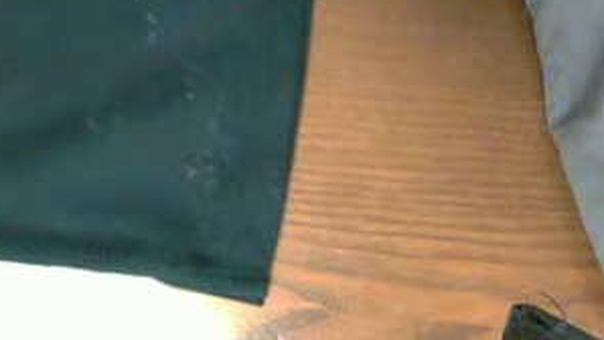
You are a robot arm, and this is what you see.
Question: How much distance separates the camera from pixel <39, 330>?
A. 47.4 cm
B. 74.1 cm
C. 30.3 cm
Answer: C

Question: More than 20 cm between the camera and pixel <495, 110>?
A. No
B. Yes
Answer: B

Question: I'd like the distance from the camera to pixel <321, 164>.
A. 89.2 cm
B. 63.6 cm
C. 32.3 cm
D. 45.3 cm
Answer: C

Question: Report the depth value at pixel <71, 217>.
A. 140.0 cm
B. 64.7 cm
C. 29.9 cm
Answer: C

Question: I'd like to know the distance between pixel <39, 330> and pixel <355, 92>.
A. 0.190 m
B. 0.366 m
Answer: A

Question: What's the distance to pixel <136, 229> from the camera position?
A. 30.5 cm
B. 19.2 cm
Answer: A

